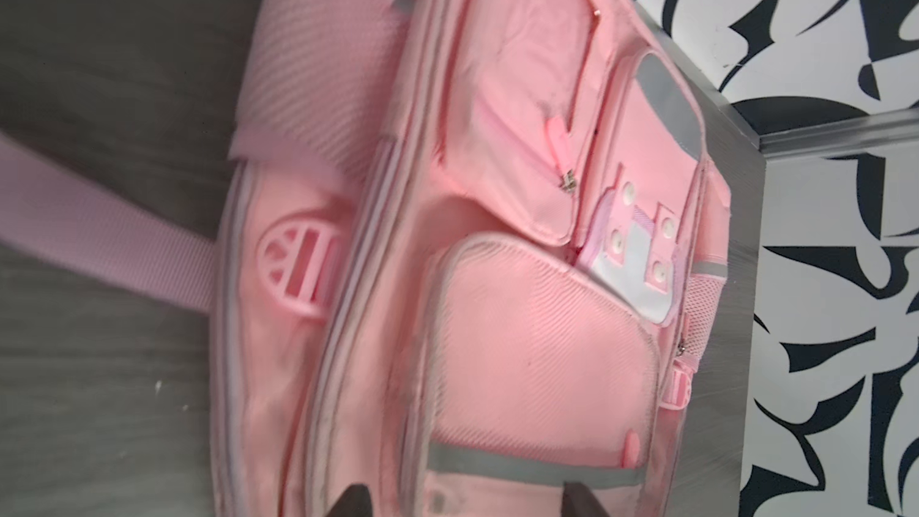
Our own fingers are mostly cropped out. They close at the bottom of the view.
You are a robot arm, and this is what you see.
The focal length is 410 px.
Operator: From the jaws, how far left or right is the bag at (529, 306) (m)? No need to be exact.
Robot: right by 0.03 meters
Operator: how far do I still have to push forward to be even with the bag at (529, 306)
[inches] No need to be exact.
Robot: 4 inches
